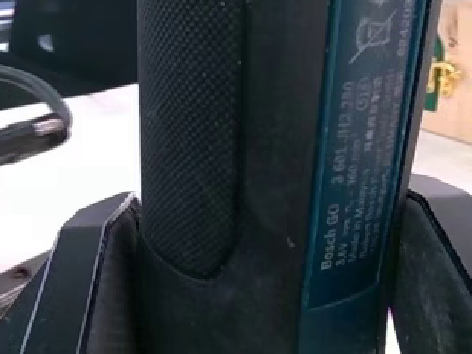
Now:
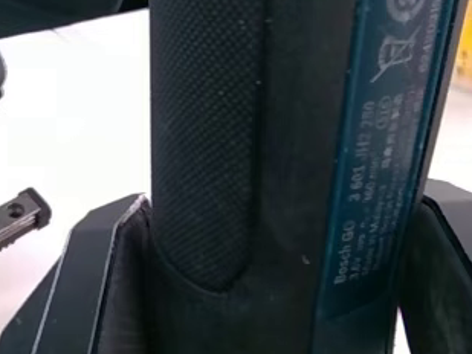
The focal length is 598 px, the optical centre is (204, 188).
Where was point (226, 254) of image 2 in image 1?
moved
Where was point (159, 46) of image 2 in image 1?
on the gripper
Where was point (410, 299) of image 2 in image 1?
on the gripper
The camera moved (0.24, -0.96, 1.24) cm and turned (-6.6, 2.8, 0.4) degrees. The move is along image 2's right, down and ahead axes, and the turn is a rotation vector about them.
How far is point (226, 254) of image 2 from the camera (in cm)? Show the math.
In image 1: it moved, so can't triangulate
Estimated depth ≈ 7.2 cm
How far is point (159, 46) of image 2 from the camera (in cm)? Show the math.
In image 1: it moves with the camera, so can't triangulate
Estimated depth ≈ 7.0 cm
